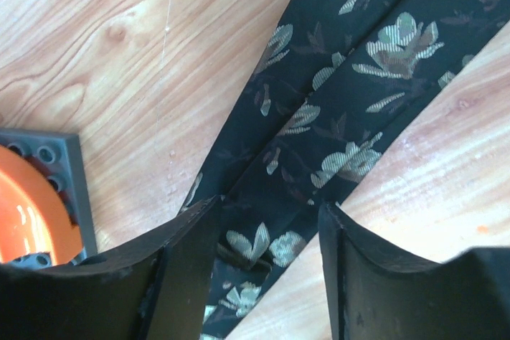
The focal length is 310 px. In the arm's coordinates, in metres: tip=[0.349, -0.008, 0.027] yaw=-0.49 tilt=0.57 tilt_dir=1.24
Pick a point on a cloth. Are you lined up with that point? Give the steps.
Cloth: pixel (366, 53)
Where the gripper would land: (268, 203)
Error right in the picture ~ 0.042 m
Error up in the picture ~ 0.068 m
Picture right, in the arm's axes = (cos(yaw), sin(yaw)) = (cos(-0.49), sin(-0.49)) = (0.882, -0.471)
Picture up, in the arm's axes = (-sin(yaw), cos(yaw)) = (0.471, 0.882)
Move = error right * picture right + error up * picture up = 0.042 * (0.882, -0.471) + 0.068 * (0.471, 0.882) = (0.069, 0.040) m
Target = tip + move = (0.349, -0.008) + (0.069, 0.040) = (0.418, 0.032) m
Distance to move = sqrt(0.069**2 + 0.040**2) = 0.080 m
Lined up (within 0.02 m)? 0.080 >= 0.02, so no
